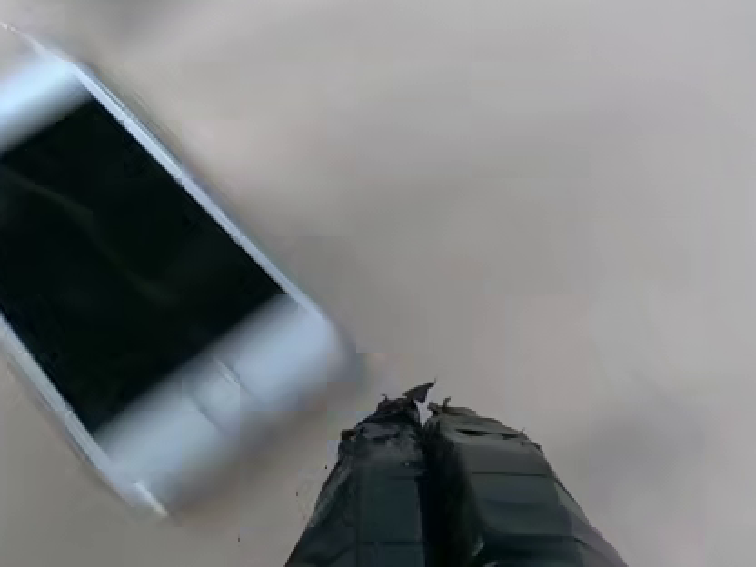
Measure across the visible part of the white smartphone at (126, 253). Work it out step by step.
Physical span ≈ 6.0 cm
Edges: (4, 349), (205, 191)
Apparent span = √((205 − 4)² + (349 − 191)²) = 256 px
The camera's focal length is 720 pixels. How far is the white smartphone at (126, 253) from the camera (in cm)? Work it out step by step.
Distance = focal length × physical span / apparent span = 720 × 6.0 / 256 = 16.9 cm
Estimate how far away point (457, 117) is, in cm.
18.3
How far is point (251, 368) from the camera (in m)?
0.157
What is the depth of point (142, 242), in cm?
17.0
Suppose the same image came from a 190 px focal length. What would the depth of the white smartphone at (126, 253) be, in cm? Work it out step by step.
Distance = focal length × physical span / apparent span = 190 × 6.0 / 256 = 4.5 cm
